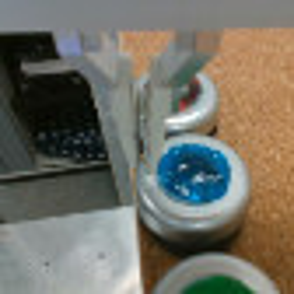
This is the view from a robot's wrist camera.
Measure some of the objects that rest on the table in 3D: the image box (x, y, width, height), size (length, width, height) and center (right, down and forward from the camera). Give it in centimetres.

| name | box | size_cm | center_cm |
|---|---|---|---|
| silver jar with blue top | [136, 133, 112, 115] | [6.6, 6.0, 4.4] | [3.0, 2.9, 22.4] |

